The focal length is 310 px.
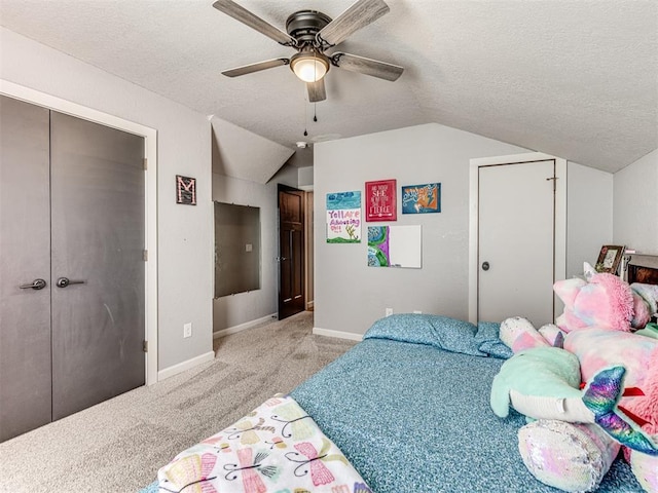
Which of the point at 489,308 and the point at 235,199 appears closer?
the point at 489,308

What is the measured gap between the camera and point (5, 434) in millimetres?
1867

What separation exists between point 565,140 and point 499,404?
2113 millimetres

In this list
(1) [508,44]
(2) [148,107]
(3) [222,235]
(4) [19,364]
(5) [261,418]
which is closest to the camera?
(5) [261,418]

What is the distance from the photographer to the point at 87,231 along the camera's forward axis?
224 cm

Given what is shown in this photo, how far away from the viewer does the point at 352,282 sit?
3801 millimetres

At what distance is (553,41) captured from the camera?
128 centimetres

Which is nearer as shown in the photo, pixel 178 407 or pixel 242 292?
pixel 178 407

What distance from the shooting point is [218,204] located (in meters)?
3.98

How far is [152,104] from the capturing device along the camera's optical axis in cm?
264

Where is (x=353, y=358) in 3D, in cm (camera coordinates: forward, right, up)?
(167, 13, -60)

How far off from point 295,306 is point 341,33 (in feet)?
13.9

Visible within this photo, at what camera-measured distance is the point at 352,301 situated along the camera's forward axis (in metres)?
3.80

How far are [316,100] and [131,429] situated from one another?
2.44m

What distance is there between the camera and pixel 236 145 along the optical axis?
365 cm

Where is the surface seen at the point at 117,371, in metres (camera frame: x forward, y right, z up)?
(2.42, -1.64, -0.97)

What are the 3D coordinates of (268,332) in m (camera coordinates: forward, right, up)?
(4.11, -0.79, -1.13)

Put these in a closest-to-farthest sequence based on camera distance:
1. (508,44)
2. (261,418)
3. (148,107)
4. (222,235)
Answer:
(261,418) → (508,44) → (148,107) → (222,235)

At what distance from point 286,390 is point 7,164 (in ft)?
7.72

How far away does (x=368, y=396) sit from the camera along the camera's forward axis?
127 centimetres

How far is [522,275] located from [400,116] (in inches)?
77.2

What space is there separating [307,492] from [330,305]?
3.22 metres

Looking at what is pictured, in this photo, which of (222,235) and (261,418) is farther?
(222,235)
